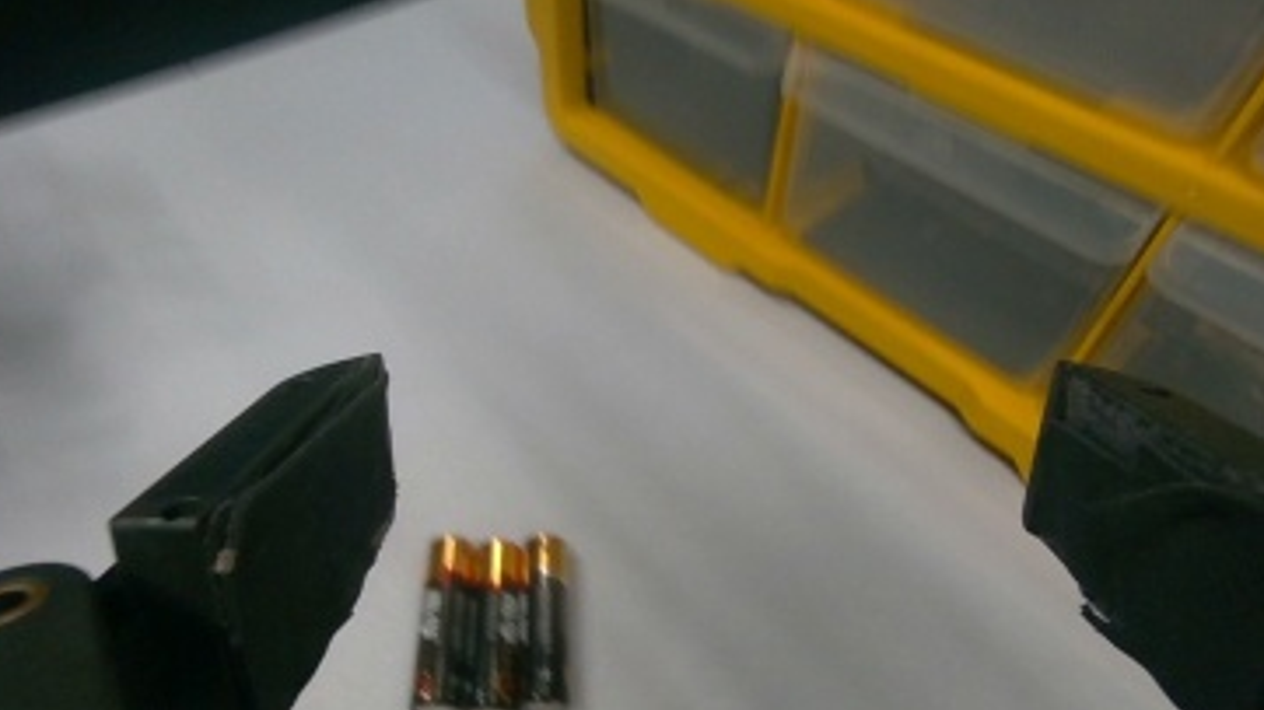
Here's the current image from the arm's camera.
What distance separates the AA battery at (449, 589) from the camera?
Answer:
About 22.1 cm
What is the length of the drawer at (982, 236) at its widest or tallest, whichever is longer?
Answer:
About 10.9 cm
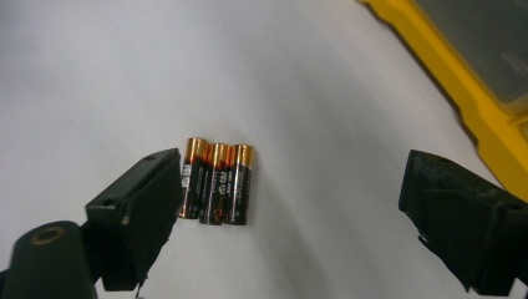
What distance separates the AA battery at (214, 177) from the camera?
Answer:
About 16.3 cm
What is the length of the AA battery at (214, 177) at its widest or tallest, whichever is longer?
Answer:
About 4.8 cm
